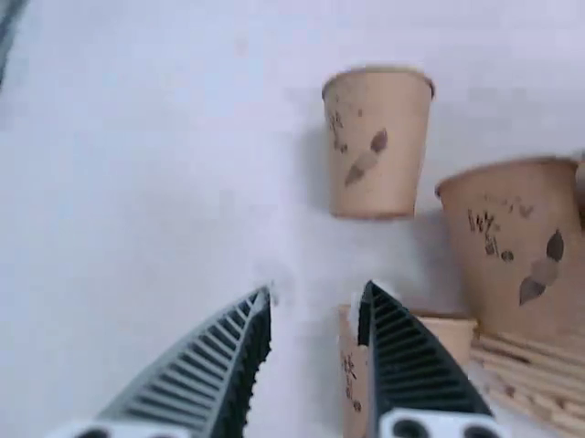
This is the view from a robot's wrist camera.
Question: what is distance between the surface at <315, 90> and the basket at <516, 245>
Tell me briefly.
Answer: Just about 7.1 in.

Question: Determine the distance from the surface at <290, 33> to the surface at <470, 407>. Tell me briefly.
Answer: roughly 12.0 in

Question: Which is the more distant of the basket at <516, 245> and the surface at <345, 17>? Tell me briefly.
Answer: Farther: the surface at <345, 17>

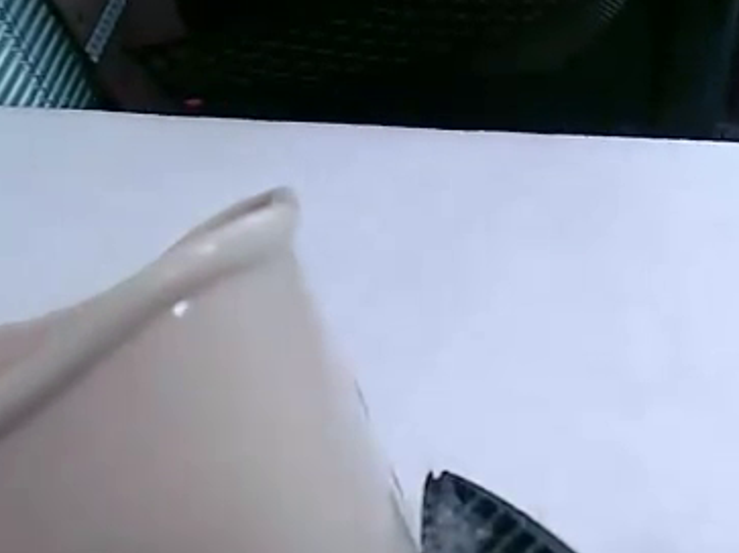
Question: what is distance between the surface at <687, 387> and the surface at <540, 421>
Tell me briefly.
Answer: Just about 2.3 in.

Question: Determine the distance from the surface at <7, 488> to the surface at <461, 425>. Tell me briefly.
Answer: roughly 10.5 in

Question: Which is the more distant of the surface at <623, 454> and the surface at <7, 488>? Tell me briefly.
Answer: Farther: the surface at <623, 454>

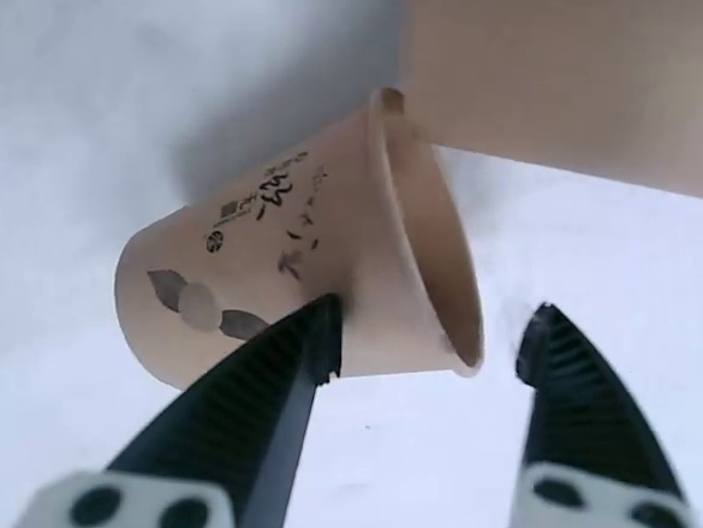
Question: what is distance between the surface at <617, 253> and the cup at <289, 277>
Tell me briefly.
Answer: Just about 5.3 in.

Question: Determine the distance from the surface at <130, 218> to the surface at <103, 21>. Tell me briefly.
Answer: roughly 2.8 in

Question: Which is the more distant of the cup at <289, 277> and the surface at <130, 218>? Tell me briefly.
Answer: Farther: the surface at <130, 218>

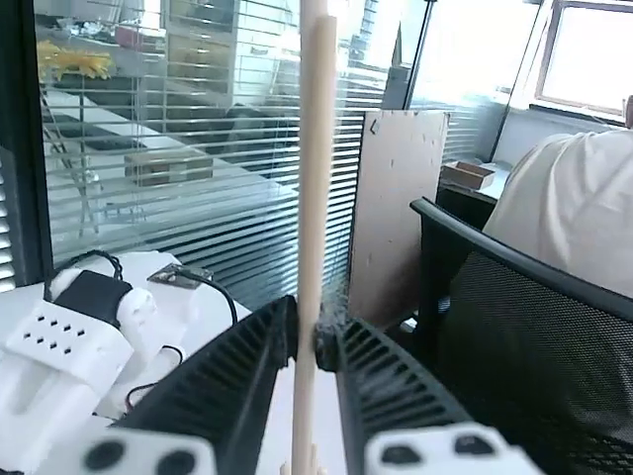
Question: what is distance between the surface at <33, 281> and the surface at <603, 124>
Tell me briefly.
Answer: Just about 86.1 in.

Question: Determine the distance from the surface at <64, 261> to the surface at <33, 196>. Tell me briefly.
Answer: roughly 6.6 in

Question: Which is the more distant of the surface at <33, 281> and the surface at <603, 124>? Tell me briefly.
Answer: Farther: the surface at <603, 124>

